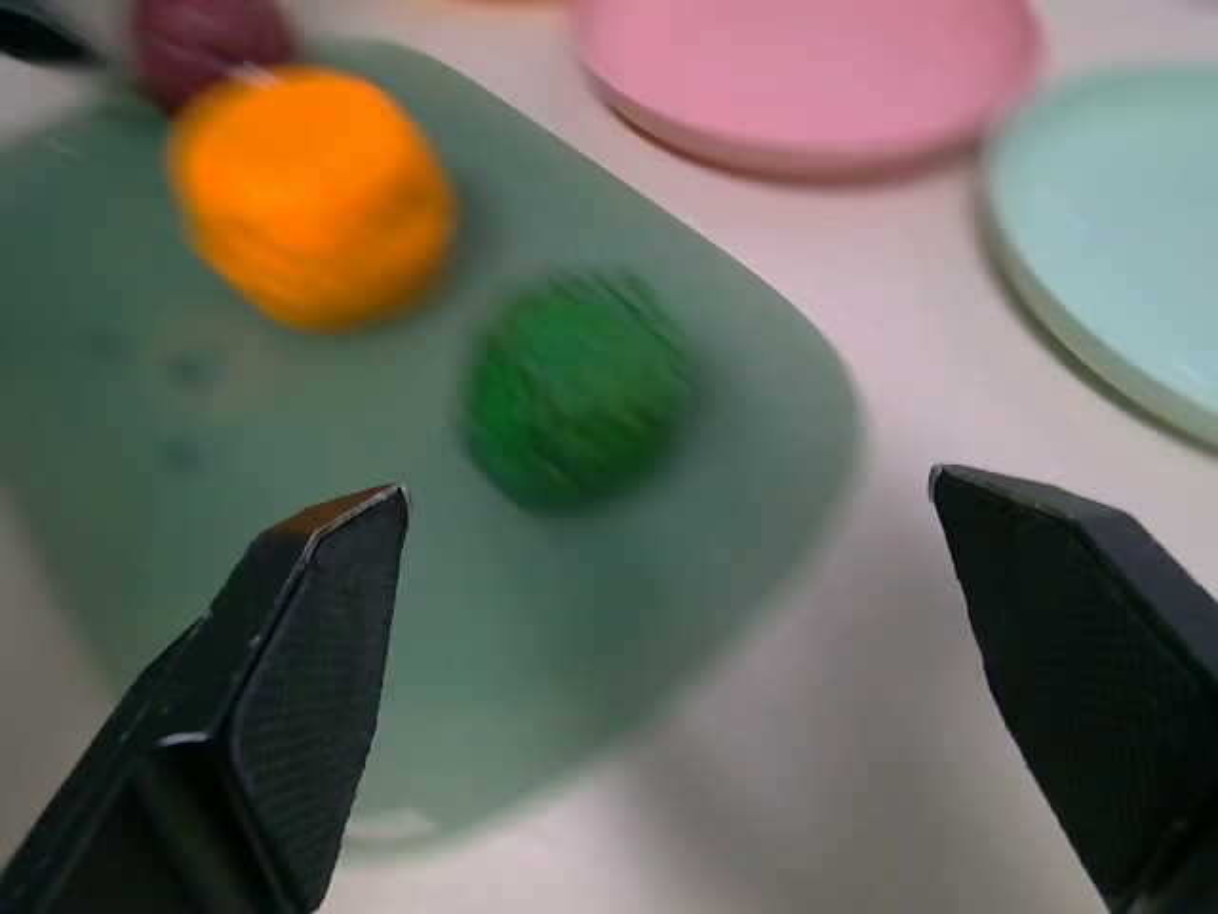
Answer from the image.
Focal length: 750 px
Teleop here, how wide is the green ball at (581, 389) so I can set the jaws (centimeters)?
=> 5.8 cm
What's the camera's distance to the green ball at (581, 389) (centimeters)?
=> 16.7 cm
